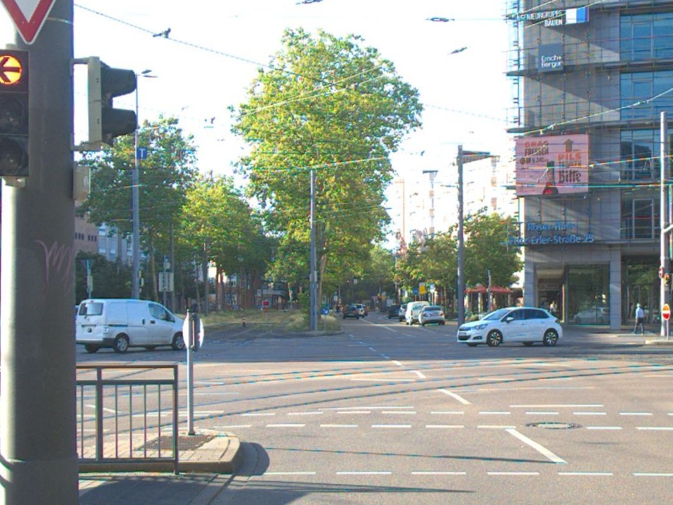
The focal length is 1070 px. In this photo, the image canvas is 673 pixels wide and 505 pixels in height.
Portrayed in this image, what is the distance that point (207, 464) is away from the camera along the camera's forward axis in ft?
33.2

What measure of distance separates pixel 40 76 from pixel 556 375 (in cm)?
1802

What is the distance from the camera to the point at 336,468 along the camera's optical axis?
10.4 meters

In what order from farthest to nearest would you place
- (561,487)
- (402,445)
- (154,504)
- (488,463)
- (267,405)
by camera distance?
(267,405), (402,445), (488,463), (561,487), (154,504)

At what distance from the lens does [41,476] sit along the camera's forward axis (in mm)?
7378

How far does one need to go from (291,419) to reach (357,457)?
3.99 meters

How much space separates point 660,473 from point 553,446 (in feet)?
6.47

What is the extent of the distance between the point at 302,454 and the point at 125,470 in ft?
6.74

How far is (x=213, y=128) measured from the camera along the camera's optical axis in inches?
1121

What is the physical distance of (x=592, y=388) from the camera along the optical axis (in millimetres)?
19471

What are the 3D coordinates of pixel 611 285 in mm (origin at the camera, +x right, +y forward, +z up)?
(16097, 61845, -1797)

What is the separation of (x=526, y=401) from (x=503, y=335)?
23.9 m

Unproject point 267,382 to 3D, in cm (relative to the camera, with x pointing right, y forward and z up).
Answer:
(-145, 2274, -260)

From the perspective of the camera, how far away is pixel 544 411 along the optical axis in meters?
15.7

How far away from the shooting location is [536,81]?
64.5 metres

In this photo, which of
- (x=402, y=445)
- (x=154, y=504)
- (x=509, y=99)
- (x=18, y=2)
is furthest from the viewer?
(x=509, y=99)

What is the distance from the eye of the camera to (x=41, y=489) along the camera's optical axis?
7.41m

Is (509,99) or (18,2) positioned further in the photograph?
(509,99)

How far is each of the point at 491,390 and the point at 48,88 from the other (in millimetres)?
13299

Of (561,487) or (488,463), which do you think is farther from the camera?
(488,463)

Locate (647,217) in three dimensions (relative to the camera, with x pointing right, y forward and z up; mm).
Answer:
(17642, 60020, 1939)

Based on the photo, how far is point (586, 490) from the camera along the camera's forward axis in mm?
8992

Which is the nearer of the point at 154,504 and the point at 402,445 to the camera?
the point at 154,504
